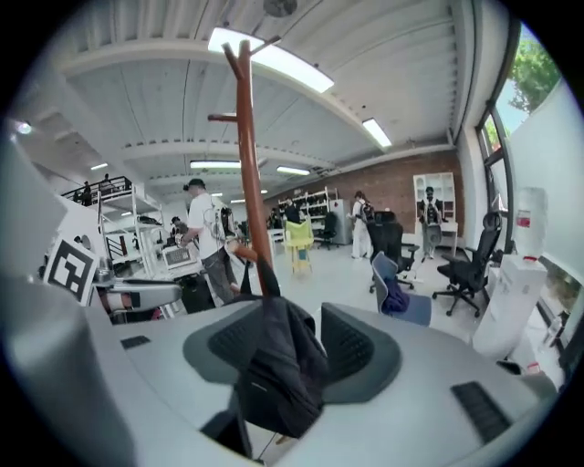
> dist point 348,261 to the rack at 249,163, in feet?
About 11.2 feet.
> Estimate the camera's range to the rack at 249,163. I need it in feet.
About 0.7 feet.
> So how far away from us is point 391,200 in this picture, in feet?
About 11.6 feet.
